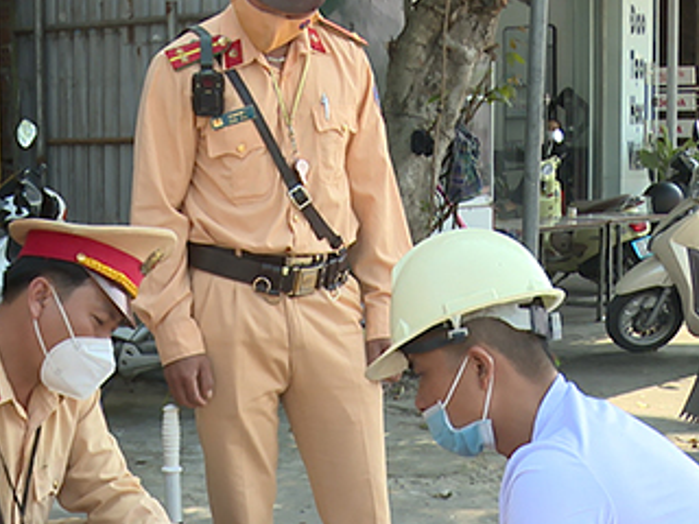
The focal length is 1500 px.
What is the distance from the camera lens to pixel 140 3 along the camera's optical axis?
27.9 ft

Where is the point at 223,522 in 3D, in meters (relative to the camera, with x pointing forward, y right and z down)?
(3.88, -0.33, 0.68)

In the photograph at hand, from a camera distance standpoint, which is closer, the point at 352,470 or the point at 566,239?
the point at 352,470

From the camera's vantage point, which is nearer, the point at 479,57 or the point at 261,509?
the point at 261,509

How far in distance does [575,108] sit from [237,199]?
36.8 ft

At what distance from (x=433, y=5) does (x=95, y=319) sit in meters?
5.08

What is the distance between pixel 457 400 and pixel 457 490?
12.8 feet

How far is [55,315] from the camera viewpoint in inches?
117

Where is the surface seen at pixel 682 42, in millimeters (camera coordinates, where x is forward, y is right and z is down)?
(19584, 4217, -2778)

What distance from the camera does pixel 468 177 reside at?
976cm

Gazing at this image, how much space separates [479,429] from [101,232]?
90 cm

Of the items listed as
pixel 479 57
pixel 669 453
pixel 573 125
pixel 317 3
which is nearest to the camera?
pixel 669 453

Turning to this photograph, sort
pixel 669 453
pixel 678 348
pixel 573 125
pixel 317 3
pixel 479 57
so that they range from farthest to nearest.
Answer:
pixel 573 125
pixel 678 348
pixel 479 57
pixel 317 3
pixel 669 453

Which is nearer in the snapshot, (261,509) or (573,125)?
(261,509)

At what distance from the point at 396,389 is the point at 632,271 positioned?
2056 millimetres

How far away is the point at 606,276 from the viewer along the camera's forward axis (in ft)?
34.9

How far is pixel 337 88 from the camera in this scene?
13.3 ft

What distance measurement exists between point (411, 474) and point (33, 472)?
3601 millimetres

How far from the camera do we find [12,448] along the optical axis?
3067 millimetres

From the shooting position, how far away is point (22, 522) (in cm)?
314

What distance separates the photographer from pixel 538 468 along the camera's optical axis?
7.40 ft

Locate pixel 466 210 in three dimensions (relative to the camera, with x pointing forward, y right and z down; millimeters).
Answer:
(8273, 633, -277)

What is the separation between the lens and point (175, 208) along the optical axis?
3916mm
